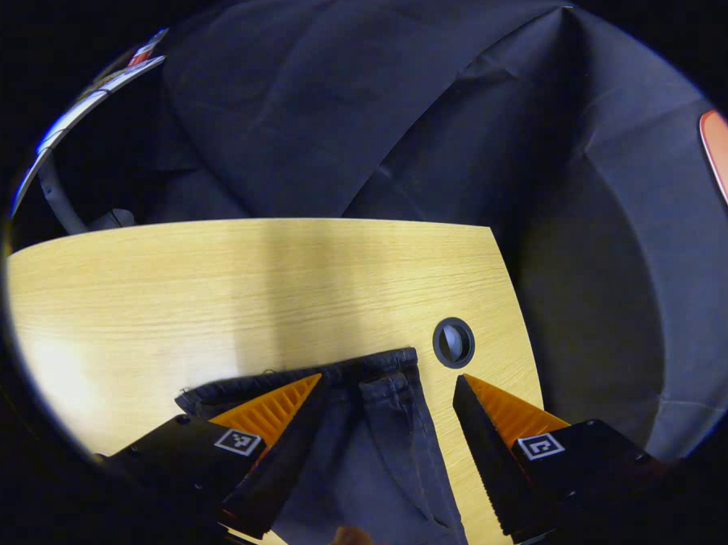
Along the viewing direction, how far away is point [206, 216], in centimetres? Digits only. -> 72.7
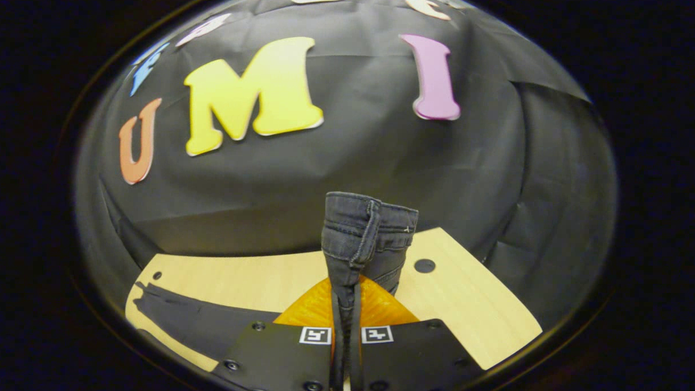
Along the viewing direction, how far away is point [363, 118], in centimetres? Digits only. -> 40.4
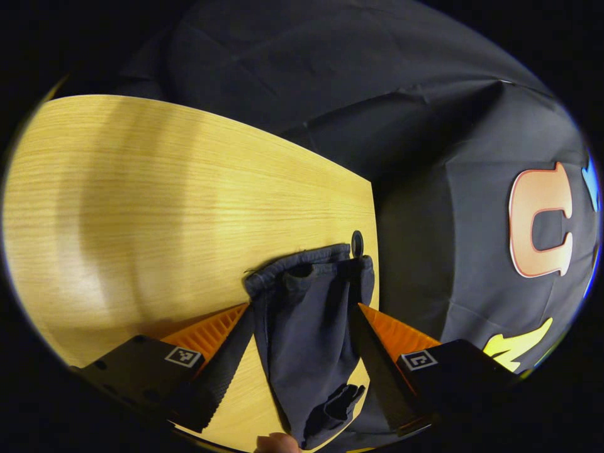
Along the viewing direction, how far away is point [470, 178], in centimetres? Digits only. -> 27.8
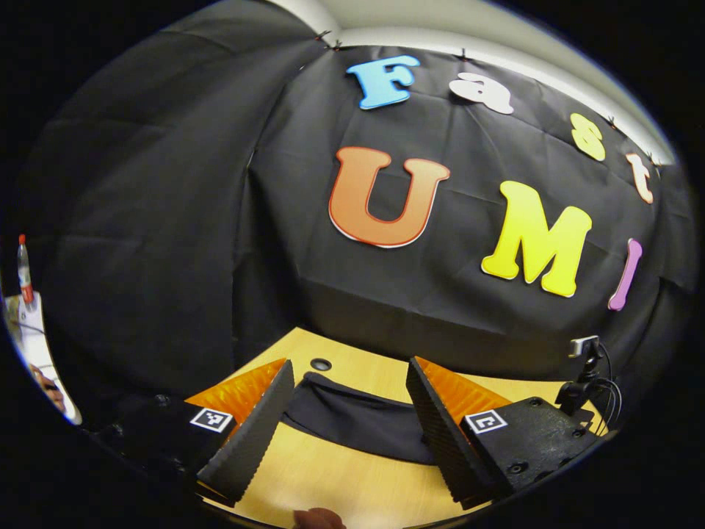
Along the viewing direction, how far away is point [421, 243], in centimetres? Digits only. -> 52.8
